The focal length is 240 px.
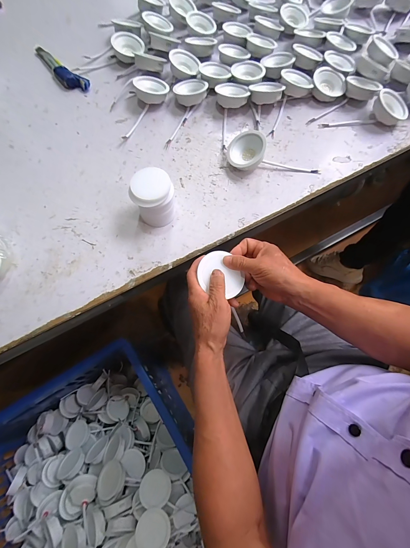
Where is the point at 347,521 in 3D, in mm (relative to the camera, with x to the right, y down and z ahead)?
(106, 183, 180)

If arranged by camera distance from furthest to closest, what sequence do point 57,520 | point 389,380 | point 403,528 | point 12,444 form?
point 12,444
point 57,520
point 389,380
point 403,528

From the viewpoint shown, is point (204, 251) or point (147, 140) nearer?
point (204, 251)

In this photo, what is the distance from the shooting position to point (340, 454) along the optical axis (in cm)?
25.2

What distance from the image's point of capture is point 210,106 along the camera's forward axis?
52.9 centimetres

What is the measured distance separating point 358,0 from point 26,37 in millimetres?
844

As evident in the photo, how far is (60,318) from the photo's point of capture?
0.370 meters

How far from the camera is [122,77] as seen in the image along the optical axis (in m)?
0.555

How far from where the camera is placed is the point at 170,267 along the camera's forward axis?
40.1 cm

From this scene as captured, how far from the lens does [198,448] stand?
10.97 inches

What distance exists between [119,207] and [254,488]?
1.494 ft

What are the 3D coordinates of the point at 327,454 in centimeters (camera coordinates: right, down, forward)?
(12.9, 19.0, 25.7)

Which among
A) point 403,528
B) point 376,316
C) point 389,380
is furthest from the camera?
point 376,316

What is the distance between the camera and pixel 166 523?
0.549m

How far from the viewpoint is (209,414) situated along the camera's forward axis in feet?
0.946

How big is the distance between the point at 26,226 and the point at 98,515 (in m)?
0.677

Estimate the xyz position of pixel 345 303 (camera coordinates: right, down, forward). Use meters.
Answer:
(0.192, 0.041, 0.334)

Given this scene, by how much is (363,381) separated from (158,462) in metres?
0.605

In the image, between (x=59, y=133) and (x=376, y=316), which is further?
(x=59, y=133)

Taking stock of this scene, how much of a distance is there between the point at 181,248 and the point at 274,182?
21.8 centimetres

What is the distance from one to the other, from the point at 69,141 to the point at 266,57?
1.547 ft

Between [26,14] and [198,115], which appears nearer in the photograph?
[198,115]

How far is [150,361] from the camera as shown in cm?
104.6
